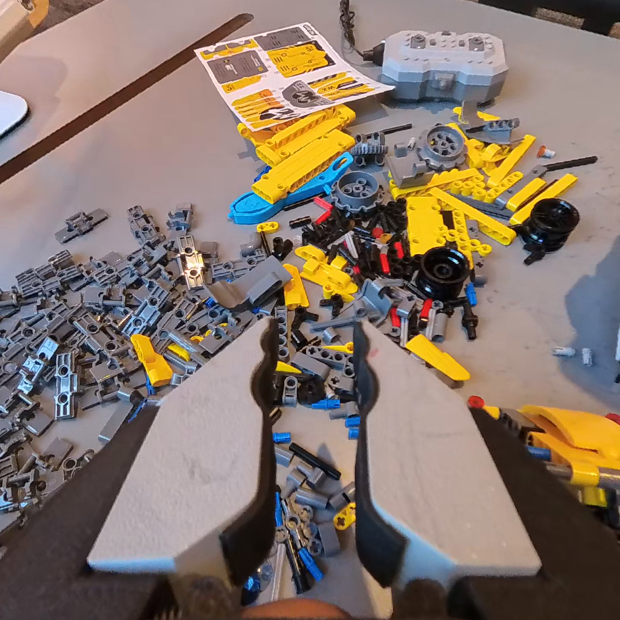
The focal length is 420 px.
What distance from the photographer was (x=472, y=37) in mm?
385

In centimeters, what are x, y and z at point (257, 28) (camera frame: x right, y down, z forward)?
(-5.6, -29.5, 49.6)

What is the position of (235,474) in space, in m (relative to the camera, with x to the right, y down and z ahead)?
(-0.014, 0.031, 0.075)

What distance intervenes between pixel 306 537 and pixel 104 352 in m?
0.16

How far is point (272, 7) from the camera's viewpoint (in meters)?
0.52

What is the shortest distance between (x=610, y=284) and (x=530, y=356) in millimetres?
84

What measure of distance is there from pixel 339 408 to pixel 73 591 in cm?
18.0

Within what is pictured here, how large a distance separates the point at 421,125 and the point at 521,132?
83mm

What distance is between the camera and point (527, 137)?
1.175ft

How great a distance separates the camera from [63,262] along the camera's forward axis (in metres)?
0.29

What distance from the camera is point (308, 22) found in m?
0.50

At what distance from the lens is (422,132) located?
1.245 feet

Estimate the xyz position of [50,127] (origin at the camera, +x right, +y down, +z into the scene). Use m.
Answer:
(-0.230, -0.155, 0.401)

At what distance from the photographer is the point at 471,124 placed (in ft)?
1.19

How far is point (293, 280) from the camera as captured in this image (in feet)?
0.93

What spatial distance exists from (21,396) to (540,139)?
1.386 feet

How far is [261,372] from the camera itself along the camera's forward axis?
0.10 metres
